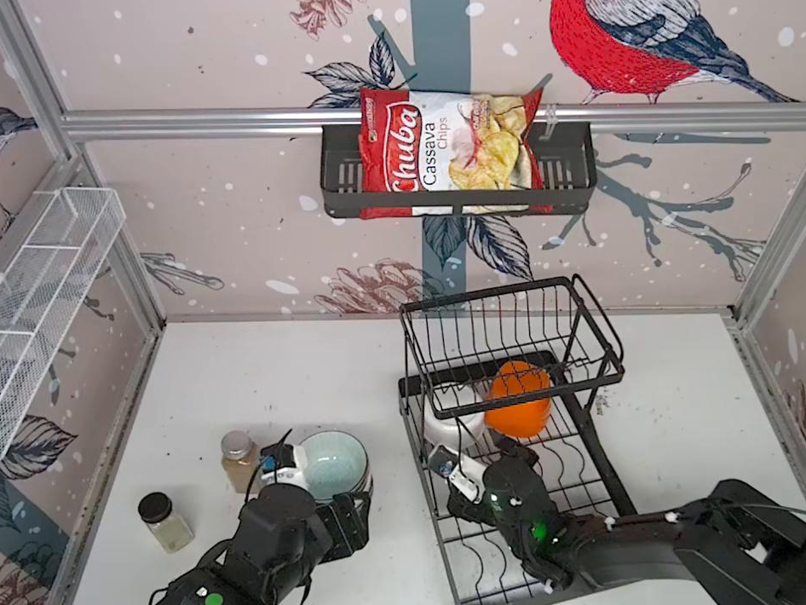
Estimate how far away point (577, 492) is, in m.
0.974
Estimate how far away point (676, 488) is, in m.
0.988
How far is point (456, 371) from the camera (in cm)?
109.6
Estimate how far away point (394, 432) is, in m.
1.038
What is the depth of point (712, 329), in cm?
121.1
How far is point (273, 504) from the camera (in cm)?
59.5
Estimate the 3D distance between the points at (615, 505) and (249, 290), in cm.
78.8
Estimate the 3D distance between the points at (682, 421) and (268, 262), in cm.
80.7
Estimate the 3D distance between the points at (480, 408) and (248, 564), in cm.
34.3
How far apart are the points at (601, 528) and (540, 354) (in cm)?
50.2
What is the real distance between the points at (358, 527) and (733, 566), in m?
0.387
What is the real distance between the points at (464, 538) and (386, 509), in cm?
13.4
